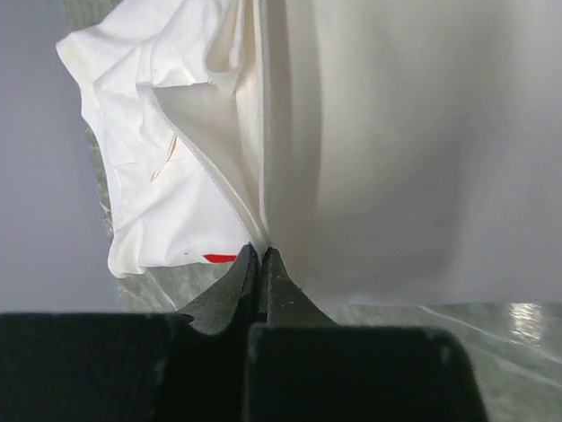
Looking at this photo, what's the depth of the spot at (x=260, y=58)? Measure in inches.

Approximately 6.8 in

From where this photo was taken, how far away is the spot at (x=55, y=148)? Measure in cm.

Approximately 38.5 cm

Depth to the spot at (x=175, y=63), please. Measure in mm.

Approximately 244 mm

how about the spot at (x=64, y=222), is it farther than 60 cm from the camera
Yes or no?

No

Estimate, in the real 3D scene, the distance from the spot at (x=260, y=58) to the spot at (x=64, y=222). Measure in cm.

Approximately 33.3 cm

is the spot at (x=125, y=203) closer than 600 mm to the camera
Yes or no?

Yes

